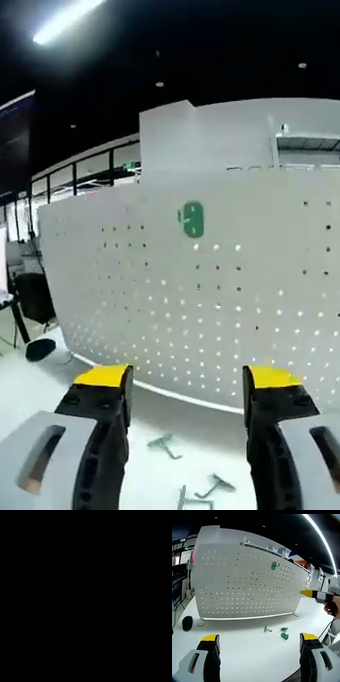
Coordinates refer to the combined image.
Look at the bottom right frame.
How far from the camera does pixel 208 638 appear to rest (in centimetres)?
7.6

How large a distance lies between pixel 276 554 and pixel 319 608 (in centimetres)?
250.9

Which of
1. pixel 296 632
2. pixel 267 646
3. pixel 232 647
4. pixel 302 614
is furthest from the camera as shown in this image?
pixel 302 614

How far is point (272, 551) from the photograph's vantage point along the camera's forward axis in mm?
2234

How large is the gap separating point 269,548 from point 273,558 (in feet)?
8.85

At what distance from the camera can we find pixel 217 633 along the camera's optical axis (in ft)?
0.90

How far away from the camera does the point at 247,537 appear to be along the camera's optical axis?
2.13 meters

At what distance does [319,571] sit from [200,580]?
2.32 meters

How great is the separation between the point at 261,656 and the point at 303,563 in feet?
17.00

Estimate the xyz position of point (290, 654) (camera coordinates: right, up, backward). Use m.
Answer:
(0.145, -0.243, -0.227)

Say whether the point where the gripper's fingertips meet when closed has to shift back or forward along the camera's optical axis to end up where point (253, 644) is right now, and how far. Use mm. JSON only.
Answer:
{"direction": "forward", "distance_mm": 148}

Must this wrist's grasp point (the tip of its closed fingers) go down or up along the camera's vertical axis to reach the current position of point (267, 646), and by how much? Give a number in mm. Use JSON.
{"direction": "down", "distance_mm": 152}

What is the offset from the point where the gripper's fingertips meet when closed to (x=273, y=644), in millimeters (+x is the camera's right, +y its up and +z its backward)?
(73, -153, -156)

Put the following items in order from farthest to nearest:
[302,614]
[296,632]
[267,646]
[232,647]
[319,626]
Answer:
[302,614] > [319,626] > [296,632] > [267,646] > [232,647]

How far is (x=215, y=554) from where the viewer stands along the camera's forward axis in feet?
0.76

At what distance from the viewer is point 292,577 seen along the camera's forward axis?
1.368 feet

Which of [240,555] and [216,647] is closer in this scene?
[216,647]

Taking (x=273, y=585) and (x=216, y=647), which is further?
(x=273, y=585)

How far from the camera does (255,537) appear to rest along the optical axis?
2.21m

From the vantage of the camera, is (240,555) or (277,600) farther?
(277,600)

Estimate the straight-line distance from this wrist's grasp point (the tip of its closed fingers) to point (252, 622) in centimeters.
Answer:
29.9

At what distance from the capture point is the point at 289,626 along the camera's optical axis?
40.9 centimetres

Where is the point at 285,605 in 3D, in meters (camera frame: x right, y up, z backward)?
(0.213, -0.056, -0.503)

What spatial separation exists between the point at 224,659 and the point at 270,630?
0.26 metres

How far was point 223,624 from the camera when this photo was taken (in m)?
0.34

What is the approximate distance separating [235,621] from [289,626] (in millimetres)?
332

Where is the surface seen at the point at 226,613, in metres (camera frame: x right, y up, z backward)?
(-0.154, -0.082, -0.363)
